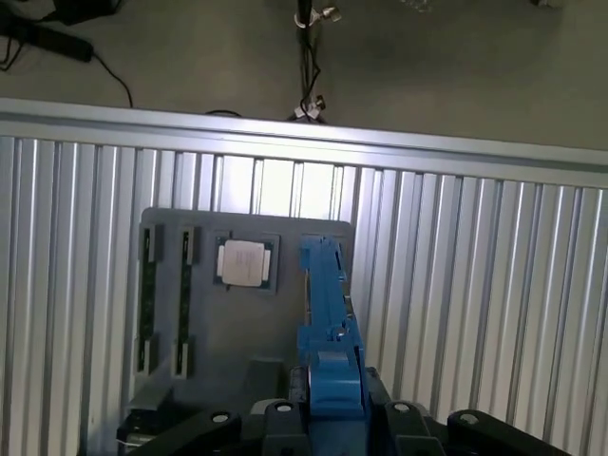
Is the bench @ (474, 285) nearer to the point the photo was taken from than the surface at (171, 18)? Answer: yes
Is the grey tray @ (237, 332) nearer to the point the photo was taken from than the surface at (557, 19)? Answer: yes
Is the surface at (61, 22) nearer to the point the photo was taken from than the surface at (358, 373)? Answer: no
Is the surface at (275, 116) nearer to the point the photo was taken from than the surface at (51, 362)? Answer: no
If I'm looking through this camera, how far away is the surface at (294, 263)? No need to be exact. Answer: I'd estimate 36 centimeters.
